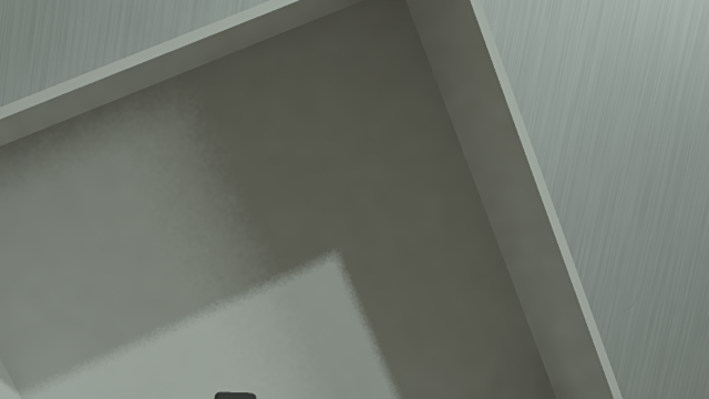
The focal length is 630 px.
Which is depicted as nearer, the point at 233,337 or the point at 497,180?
the point at 497,180

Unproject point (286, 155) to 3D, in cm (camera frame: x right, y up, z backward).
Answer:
(-3.1, 2.0, -28.6)

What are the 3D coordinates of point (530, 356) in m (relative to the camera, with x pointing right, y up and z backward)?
(0.088, -0.079, -0.318)

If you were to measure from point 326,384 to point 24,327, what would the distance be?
137mm

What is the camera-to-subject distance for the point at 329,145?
0.289 meters

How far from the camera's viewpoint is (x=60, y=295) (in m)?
0.277

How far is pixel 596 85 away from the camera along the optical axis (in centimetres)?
31.0

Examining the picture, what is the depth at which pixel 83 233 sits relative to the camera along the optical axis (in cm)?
27.5

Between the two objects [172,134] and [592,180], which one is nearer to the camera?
[172,134]

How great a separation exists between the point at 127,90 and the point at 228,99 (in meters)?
0.043

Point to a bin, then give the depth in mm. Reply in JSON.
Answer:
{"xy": [290, 220], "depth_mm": 290}

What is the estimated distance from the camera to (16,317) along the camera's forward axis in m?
0.275

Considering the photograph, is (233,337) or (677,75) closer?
(233,337)

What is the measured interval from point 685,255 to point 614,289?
43mm

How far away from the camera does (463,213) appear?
11.93 inches

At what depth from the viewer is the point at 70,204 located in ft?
0.895

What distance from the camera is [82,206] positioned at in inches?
10.78

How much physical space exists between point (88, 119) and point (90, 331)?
94 mm
